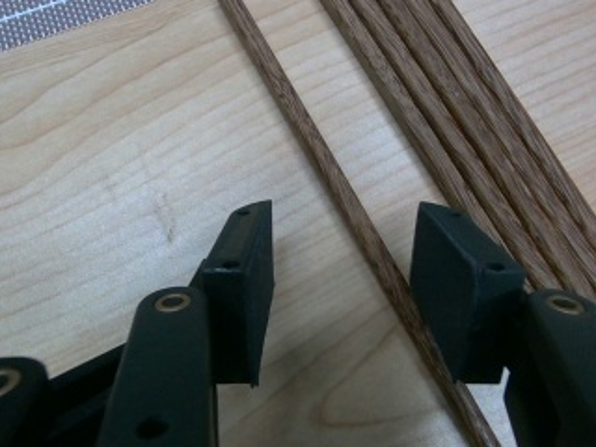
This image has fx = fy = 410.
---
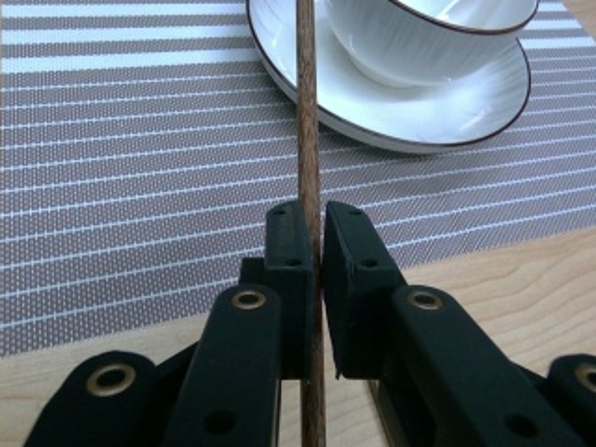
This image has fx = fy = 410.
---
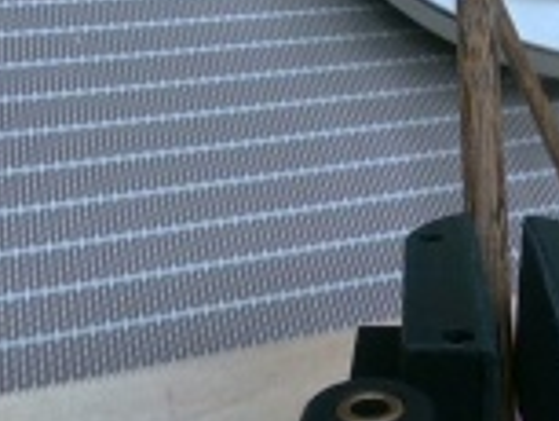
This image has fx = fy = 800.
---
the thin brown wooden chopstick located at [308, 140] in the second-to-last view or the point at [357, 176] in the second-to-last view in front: The thin brown wooden chopstick located at [308, 140] in the second-to-last view.
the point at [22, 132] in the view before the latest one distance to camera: 19.5 cm.
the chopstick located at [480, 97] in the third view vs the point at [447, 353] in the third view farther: The chopstick located at [480, 97] in the third view.
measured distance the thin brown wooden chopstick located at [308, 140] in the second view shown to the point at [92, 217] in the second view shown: 12.5 cm.
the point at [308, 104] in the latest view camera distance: 24.7 cm.
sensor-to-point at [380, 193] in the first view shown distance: 11.8 cm.
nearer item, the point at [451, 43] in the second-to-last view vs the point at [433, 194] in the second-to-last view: The point at [451, 43] in the second-to-last view.
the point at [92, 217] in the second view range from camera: 18.3 cm.
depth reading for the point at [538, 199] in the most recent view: 22.9 cm.
